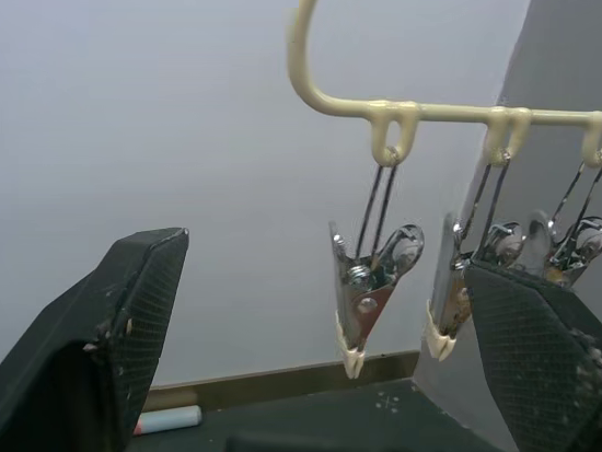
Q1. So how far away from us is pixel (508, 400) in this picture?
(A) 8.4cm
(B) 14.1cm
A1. A

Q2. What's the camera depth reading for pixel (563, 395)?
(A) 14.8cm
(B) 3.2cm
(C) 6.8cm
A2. C

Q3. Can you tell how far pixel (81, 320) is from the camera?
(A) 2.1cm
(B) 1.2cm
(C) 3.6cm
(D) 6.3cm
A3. D

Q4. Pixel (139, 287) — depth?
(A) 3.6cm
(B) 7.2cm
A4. B

